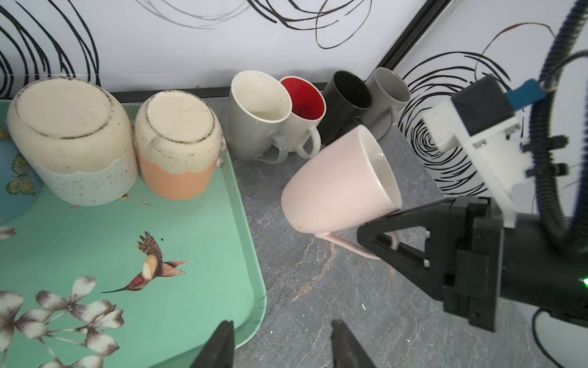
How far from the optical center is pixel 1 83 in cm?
28.2

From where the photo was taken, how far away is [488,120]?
0.164 metres

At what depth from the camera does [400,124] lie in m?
0.672

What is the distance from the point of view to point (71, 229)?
23.8cm

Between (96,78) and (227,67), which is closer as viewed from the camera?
(96,78)

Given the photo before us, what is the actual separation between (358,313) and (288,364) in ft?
0.392

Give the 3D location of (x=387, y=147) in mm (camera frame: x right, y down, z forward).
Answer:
(208, -76, 552)

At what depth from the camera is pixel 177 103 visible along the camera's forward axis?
254 mm

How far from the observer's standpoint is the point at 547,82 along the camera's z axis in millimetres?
156

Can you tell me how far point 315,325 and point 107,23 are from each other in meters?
0.444

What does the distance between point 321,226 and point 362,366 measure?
16.4 cm

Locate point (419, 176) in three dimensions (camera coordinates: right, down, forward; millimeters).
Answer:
(278, -14, 550)

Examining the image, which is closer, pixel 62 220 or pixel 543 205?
pixel 543 205

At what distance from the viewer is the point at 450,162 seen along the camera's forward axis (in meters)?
0.592

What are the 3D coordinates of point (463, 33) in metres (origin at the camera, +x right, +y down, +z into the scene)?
(0.348, -0.290, 0.524)

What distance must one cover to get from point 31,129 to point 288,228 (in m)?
0.281

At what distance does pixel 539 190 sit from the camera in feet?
0.527

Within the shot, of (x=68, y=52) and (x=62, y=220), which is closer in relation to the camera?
(x=62, y=220)

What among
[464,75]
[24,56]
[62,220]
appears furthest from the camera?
[464,75]

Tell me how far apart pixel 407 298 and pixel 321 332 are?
0.167 m

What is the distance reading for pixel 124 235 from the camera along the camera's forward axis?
0.257m

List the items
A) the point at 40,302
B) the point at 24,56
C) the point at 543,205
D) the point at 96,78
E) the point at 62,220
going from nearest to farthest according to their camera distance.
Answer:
the point at 543,205
the point at 40,302
the point at 62,220
the point at 24,56
the point at 96,78

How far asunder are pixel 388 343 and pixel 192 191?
330 mm
